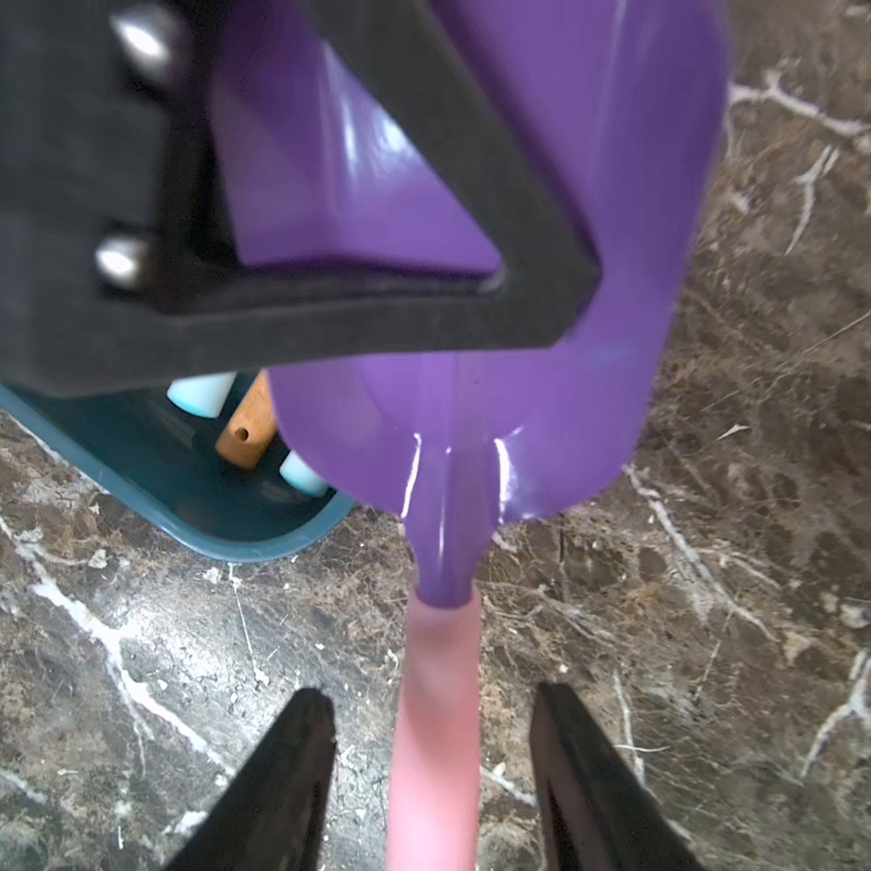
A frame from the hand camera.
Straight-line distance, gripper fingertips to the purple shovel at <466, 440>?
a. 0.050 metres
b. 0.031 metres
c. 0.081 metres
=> a. 0.050 metres
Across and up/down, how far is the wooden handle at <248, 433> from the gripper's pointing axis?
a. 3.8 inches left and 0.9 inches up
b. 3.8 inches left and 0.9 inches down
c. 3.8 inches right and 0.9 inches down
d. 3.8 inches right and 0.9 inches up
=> b. 3.8 inches left and 0.9 inches down
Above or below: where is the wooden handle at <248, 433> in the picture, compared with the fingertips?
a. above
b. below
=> a. above
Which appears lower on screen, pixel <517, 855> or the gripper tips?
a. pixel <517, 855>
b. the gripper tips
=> a. pixel <517, 855>
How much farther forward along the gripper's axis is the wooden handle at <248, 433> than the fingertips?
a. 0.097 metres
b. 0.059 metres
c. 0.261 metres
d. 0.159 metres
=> d. 0.159 metres
